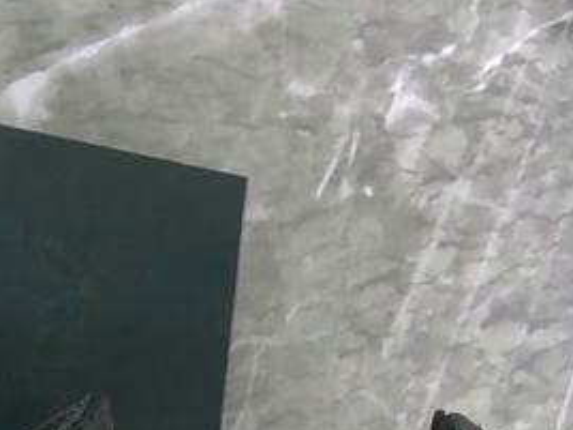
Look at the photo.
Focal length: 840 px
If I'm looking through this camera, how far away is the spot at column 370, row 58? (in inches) about 11.9 in
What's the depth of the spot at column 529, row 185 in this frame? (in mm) about 346 mm
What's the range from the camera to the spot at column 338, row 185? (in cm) about 29.1 cm
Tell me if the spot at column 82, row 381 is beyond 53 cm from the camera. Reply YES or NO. NO
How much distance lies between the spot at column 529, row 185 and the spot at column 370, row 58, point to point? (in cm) about 9.3 cm
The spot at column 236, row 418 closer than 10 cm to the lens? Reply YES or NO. NO
